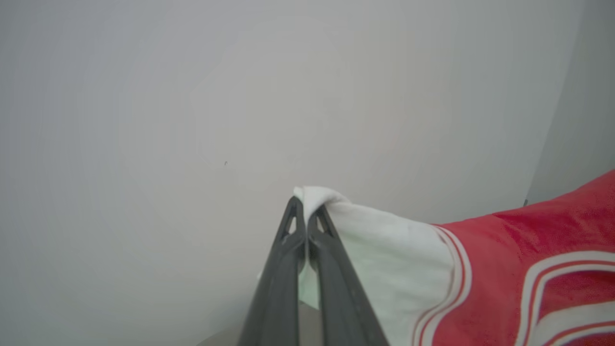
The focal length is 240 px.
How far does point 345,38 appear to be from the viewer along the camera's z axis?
0.367 metres

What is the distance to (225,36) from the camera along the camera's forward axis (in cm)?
34.1

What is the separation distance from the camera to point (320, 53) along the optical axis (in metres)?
0.367

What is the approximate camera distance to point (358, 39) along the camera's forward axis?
0.373 m

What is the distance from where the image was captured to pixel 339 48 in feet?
1.218

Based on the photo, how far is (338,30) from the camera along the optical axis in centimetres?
36.1
